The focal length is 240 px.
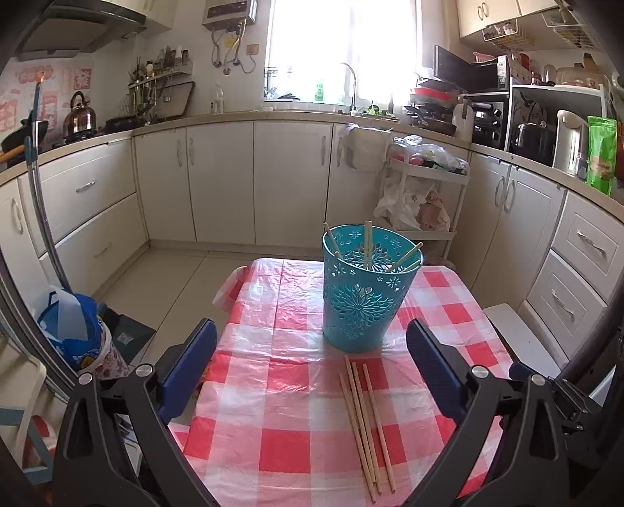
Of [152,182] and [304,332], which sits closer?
[304,332]

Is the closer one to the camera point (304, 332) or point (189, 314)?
point (304, 332)

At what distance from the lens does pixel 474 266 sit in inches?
39.20

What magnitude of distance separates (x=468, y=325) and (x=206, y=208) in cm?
125.8

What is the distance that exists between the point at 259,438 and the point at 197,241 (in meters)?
1.289

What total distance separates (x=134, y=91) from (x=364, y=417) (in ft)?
6.911

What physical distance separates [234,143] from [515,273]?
54.13 inches

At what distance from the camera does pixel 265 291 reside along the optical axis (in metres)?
0.442

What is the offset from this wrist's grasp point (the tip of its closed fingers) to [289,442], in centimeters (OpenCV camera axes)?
(-2.3, 17.7, 7.8)

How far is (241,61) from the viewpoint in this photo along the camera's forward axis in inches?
47.16

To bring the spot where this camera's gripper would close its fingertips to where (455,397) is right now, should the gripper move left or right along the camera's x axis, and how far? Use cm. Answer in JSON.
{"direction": "right", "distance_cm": 5.1}

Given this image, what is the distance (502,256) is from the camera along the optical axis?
789 mm

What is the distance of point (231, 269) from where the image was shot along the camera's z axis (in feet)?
4.036

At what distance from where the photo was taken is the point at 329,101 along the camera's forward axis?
1400 mm

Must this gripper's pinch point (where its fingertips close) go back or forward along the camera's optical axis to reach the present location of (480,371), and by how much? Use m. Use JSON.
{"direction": "back", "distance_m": 0.068}

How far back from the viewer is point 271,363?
308 millimetres

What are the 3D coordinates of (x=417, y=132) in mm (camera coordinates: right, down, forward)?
(513, -578, 962)

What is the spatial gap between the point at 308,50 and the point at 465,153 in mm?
1249

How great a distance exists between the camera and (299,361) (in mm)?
317

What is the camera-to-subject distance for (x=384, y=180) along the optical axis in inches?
40.04

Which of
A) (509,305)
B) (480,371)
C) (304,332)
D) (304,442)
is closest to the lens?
(480,371)

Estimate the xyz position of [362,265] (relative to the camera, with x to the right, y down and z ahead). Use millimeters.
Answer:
(81, 17, 365)

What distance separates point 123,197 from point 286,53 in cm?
141.6

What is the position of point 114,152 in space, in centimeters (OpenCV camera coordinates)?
(-101.3, -52.6, 85.2)

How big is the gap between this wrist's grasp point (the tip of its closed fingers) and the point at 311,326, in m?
0.262

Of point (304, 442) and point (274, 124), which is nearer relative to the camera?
point (304, 442)

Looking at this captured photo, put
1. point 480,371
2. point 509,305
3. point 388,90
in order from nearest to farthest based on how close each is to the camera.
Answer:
1. point 480,371
2. point 509,305
3. point 388,90
